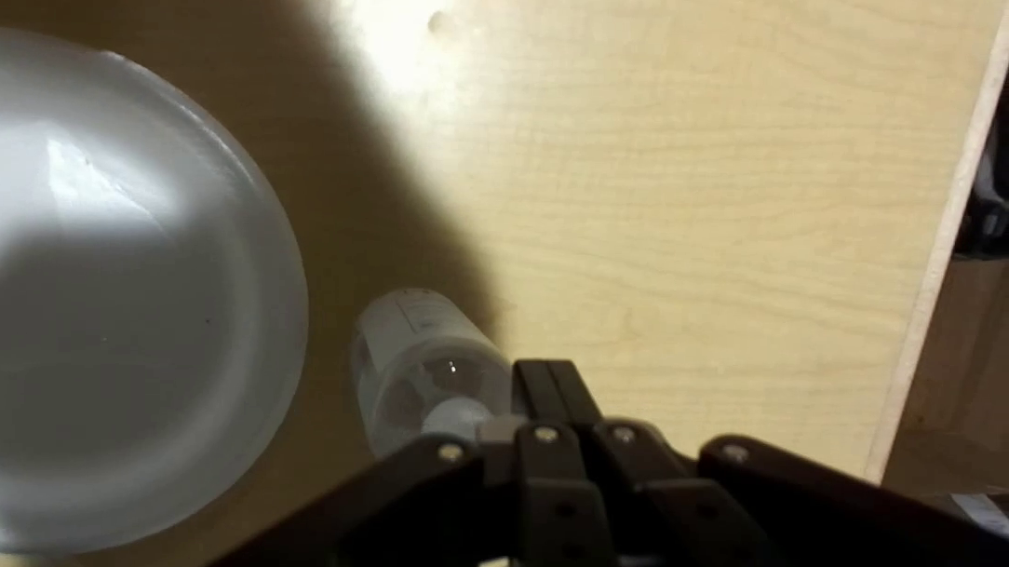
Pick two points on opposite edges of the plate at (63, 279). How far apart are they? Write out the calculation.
Actual span ~ 21.8 cm
Edge pixels: (62, 42), (62, 551)
Span in pixels = 551 - 42 = 509 px
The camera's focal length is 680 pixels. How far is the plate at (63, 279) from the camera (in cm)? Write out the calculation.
Depth = focal length * actual span / span in pixels = 680 * 21.8 / 509 = 29.1 cm
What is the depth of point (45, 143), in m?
0.270
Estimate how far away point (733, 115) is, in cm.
33.1
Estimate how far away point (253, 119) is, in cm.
28.9
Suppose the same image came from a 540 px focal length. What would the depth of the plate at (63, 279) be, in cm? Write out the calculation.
Depth = focal length * actual span / span in pixels = 540 * 21.8 / 509 = 23.1 cm
